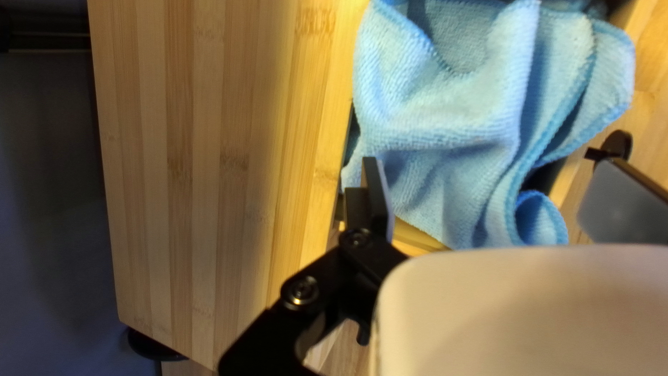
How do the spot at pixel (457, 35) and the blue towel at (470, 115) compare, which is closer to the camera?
blue towel at (470, 115)
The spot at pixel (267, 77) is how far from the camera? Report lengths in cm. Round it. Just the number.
20
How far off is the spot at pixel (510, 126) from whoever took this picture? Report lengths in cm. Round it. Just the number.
15
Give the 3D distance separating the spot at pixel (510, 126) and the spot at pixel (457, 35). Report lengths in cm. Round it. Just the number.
6
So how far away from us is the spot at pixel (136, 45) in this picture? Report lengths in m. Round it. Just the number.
0.23
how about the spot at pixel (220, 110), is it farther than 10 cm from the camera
yes
